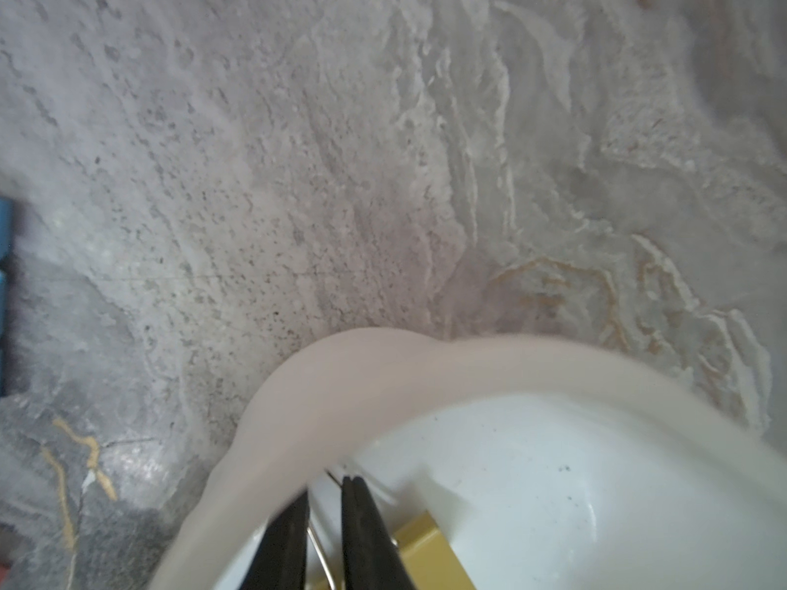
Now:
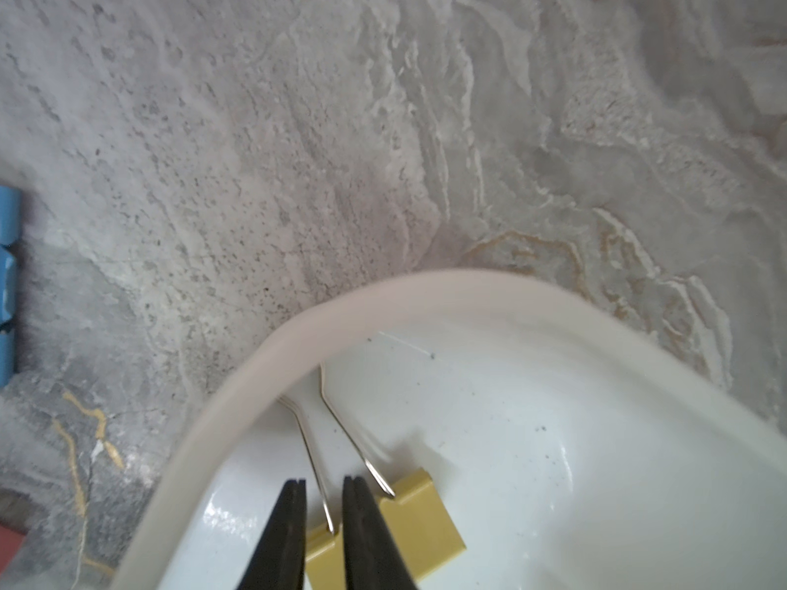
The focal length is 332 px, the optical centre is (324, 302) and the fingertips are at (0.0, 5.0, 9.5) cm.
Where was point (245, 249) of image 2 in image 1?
[255, 269]
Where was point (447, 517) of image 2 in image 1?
[456, 563]
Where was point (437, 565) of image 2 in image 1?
out of view
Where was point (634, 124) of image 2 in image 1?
[680, 145]
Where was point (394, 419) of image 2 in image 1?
[402, 456]
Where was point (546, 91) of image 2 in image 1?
[587, 107]
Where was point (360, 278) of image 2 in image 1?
[377, 304]
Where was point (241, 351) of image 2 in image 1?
[247, 379]
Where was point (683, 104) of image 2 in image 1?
[734, 125]
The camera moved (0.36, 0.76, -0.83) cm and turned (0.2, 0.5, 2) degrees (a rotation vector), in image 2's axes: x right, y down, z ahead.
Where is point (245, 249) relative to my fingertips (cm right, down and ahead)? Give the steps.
Same point in image 1: (255, 269)
Lens distortion: small
Corrected for the turn = (255, 269) rotated by (-0.2, -0.5, -2) degrees = (251, 273)
Disparity in y = 273 - 249 = 24 px
Pixels from centre = 273 - 302 = -29 px
Depth = (focal length · move down - pixels from centre · move ahead) / disparity = (332 · 0.76 - (-29) · (-0.83)) / 24 = (252.32 - 24.07) / 24 = 228.25 / 24 = 9.5 cm
Right of the camera = (x - centre x) · depth / focal length = (245 - 324) · 9.5 / 332 = -2.3 cm
Down from the camera = (y - centre y) · depth / focal length = (249 - 302) · 9.5 / 332 = -1.5 cm
From the fingertips = (right, down, depth) - fingertips = (-2.3, -1.5, 9.5) - (0.0, 5.0, 9.5) = (-2.3, -6.5, 0.0) cm
If I closed now, would that point be between the fingertips? no
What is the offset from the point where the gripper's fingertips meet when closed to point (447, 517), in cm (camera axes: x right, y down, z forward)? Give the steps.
Same point in image 1: (456, 563)
Lens distortion: small
Corrected for the turn = (456, 563) rotated by (-0.2, -0.5, -2) degrees = (462, 559)
Disparity in y = 559 - 517 = 42 px
Pixels from centre = 559 - 302 = 257 px
Depth = (focal length · move down - pixels from centre · move ahead) / disparity = (332 · 0.76 - 257 · (-0.83)) / 42 = (252.32 - (-213.31)) / 42 = 465.63 / 42 = 11.1 cm
Right of the camera ≈ 4.1 cm
Down from the camera ≈ 6.8 cm
From the fingertips = (right, down, depth) - fingertips = (4.1, 6.8, 11.1) - (0.0, 5.0, 9.5) = (4.1, 1.8, 1.6) cm
If I closed now, would that point be between the fingertips? no
